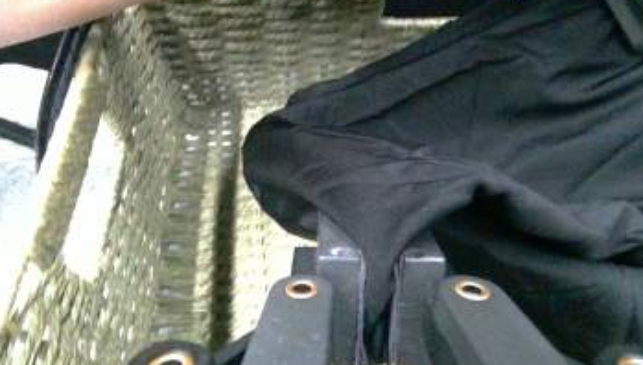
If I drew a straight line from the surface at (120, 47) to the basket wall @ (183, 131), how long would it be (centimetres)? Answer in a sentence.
The straight-line distance between the surface at (120, 47) and the basket wall @ (183, 131) is 9.2 cm.
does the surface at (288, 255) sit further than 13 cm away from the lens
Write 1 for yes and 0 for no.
1
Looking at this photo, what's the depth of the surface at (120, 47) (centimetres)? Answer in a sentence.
From the lens, the surface at (120, 47) is about 20.6 cm away.
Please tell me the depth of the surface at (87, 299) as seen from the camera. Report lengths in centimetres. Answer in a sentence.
The estimated depth of the surface at (87, 299) from the camera is 15.9 cm.
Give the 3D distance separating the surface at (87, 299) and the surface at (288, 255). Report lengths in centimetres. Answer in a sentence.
The direct distance between the surface at (87, 299) and the surface at (288, 255) works out to 11.4 cm.
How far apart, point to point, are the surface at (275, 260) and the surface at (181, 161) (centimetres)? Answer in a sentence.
Measured in 3D, the distance from the surface at (275, 260) to the surface at (181, 161) is 10.0 cm.
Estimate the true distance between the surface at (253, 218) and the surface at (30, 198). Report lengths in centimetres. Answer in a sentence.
The distance from the surface at (253, 218) to the surface at (30, 198) is 13.5 cm.
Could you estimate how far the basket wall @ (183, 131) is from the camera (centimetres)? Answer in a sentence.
The basket wall @ (183, 131) lies at roughly 29.2 cm from the camera.
